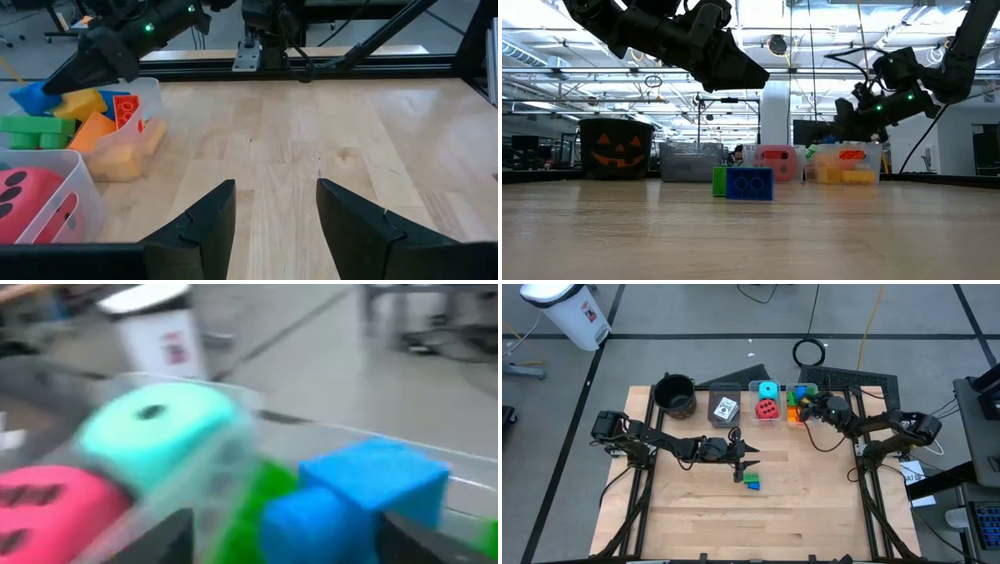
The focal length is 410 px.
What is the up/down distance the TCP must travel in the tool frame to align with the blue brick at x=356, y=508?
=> 0.1 inches up.
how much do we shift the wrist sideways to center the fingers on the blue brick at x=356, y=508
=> 0.8 inches to the right.
